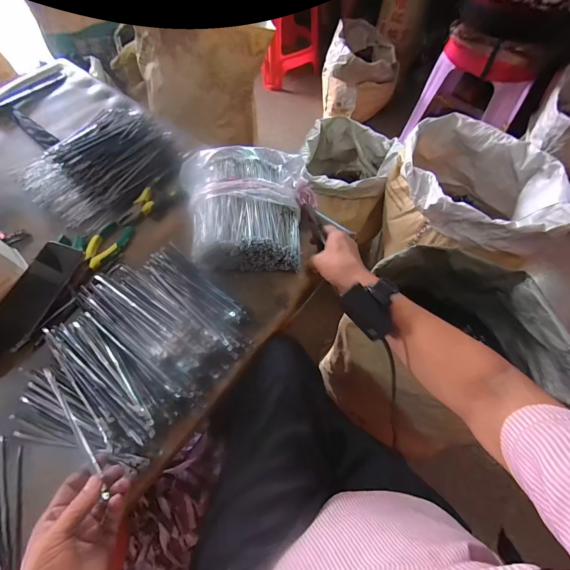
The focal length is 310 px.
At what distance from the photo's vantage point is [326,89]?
1.615 m

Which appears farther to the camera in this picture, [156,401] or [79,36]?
[79,36]

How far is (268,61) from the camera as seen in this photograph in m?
1.688

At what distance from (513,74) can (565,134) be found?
0.290 metres

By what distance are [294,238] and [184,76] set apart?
0.822 m

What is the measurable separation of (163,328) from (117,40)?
120.7cm

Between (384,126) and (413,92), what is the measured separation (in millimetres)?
261

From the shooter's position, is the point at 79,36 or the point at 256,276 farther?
the point at 79,36

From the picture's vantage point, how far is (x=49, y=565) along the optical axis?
264mm

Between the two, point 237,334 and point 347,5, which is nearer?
point 237,334

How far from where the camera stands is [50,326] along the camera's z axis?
0.467 meters

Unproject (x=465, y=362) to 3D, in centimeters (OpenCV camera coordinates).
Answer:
(19.1, 8.2, 33.4)

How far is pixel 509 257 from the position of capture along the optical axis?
718 mm

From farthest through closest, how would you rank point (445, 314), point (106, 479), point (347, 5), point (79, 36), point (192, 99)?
point (347, 5) → point (79, 36) → point (192, 99) → point (445, 314) → point (106, 479)

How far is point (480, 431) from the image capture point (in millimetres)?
323

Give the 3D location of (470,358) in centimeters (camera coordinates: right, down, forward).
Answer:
(19.6, 7.7, 33.2)

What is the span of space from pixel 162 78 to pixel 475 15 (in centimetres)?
108.8

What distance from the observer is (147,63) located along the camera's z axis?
1.008 metres

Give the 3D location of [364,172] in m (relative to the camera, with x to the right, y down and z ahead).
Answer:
(0.298, -0.421, 1.177)

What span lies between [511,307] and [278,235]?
1.743 ft

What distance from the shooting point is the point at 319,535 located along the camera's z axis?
1.160ft

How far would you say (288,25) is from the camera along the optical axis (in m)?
1.829

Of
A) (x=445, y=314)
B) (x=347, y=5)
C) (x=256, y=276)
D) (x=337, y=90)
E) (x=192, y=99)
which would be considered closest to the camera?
(x=256, y=276)
